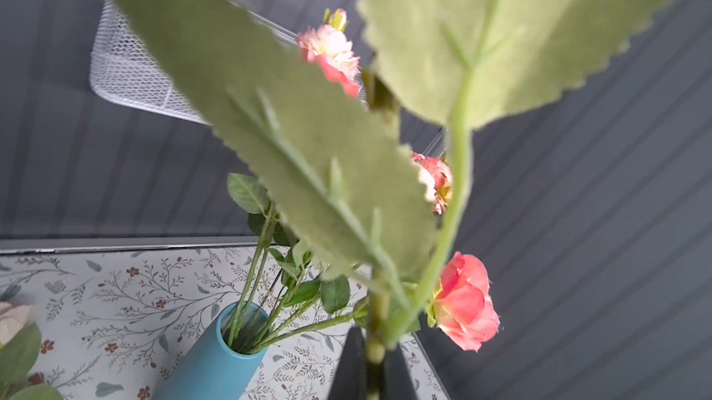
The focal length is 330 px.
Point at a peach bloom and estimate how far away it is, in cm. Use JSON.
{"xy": [465, 316], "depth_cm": 29.1}
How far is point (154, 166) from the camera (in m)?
0.582
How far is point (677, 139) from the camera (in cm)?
61.2
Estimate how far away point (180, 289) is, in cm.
61.6
